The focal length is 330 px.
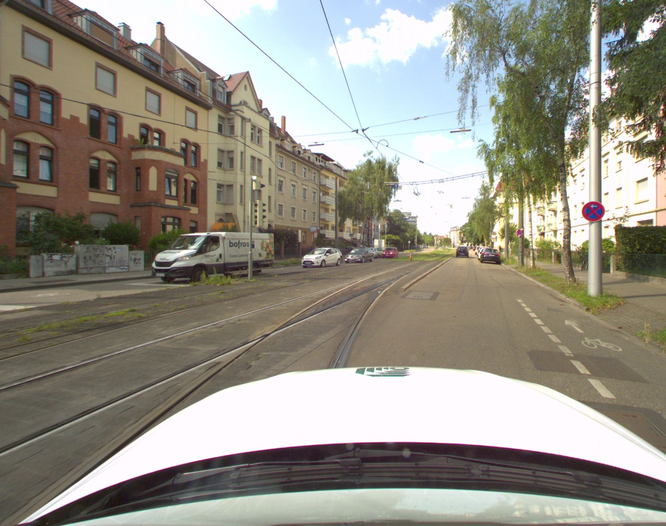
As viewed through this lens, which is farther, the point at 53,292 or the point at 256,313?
the point at 53,292

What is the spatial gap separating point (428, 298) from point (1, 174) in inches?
859

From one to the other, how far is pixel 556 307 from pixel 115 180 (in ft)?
92.6

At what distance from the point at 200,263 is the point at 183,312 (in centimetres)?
743

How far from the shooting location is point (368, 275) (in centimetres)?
1686

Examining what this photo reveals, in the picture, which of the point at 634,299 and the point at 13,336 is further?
the point at 634,299

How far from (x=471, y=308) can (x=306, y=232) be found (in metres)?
44.0

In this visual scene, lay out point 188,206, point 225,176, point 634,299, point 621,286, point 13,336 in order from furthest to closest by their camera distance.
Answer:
point 225,176, point 188,206, point 621,286, point 634,299, point 13,336

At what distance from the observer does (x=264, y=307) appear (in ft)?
27.7

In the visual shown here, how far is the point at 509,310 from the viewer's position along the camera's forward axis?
757 centimetres

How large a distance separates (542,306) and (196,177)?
31.0 m

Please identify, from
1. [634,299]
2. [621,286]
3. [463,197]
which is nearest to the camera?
[634,299]

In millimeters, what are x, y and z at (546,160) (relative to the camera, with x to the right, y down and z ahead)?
(8487, -3977, 11753)

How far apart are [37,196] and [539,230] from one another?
208 ft

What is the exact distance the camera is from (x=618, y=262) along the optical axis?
46.0 ft

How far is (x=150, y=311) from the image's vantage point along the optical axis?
8.08 meters

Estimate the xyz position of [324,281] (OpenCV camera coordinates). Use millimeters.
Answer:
(-250, 735, 14203)

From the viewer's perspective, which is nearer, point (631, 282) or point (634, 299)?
point (634, 299)

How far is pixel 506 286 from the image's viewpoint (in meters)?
12.0

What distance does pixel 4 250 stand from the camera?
17.9m

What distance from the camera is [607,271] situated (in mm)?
15731

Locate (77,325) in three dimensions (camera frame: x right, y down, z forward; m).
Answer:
(-4.60, 1.11, 6.84)

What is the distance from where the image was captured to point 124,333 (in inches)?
244
